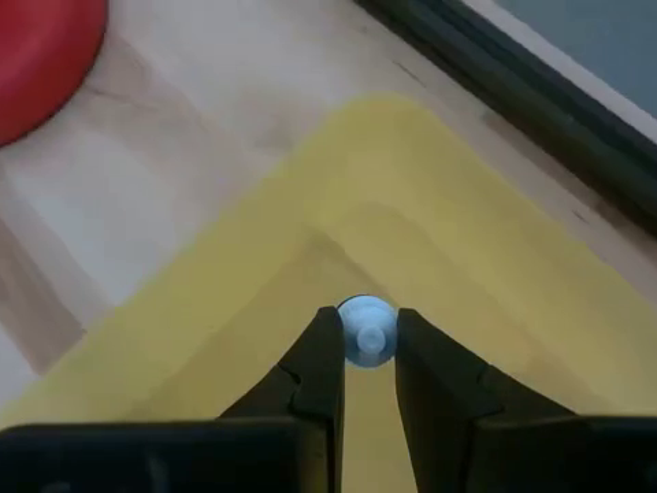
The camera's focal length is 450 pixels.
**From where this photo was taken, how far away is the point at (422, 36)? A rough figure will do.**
Its depth is about 21 cm.

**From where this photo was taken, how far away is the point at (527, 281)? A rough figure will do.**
Its depth is about 18 cm.

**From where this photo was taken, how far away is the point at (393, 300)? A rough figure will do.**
Its depth is about 18 cm.

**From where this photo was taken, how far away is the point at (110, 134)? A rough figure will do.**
Its depth is about 21 cm.

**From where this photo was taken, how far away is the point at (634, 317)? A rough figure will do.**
Its depth is about 18 cm.

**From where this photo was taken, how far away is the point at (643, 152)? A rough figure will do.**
Its depth is about 17 cm.

